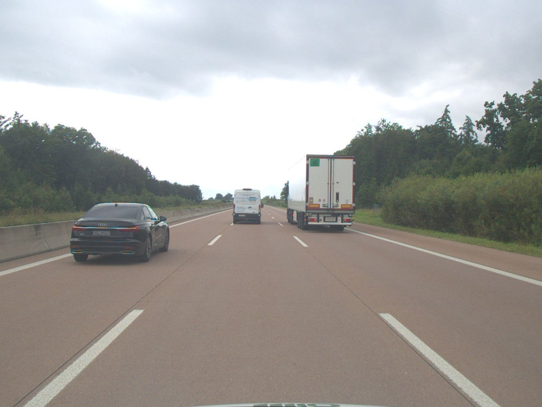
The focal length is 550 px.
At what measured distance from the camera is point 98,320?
7.14 m

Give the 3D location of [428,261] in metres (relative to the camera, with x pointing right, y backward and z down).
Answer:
(4.25, -14.83, 1.49)

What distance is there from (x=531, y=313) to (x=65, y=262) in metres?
8.15

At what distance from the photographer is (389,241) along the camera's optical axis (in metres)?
22.1

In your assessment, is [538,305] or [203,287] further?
[203,287]

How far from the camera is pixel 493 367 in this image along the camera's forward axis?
17.2 ft

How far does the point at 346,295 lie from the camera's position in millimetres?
9250

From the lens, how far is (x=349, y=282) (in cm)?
1062

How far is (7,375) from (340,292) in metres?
5.82

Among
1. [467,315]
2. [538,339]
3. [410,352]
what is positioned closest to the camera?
[410,352]

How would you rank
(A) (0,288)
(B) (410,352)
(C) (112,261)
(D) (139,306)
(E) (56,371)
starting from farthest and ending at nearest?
(C) (112,261)
(A) (0,288)
(D) (139,306)
(B) (410,352)
(E) (56,371)

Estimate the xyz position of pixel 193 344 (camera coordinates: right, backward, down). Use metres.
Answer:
(-0.84, -5.93, 1.46)

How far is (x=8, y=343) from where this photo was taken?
19.3 feet

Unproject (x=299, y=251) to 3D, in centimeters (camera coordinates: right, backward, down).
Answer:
(91, -1745, 145)

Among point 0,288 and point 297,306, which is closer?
point 297,306

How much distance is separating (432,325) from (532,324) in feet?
4.33

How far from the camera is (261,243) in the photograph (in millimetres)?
20768

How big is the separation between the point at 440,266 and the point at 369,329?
7.62 meters

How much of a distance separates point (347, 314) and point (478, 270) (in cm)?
667

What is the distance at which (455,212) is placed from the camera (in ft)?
113

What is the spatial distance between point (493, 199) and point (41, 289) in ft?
78.4

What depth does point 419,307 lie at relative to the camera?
8215 mm
